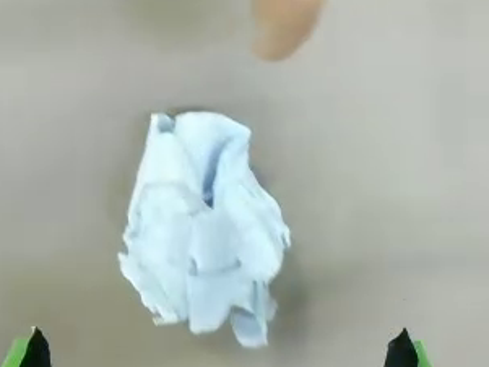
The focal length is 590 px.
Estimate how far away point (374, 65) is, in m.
0.194
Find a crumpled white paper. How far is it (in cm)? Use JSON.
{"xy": [207, 224], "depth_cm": 15.7}
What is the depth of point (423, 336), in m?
0.213
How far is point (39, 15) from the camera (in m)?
0.187
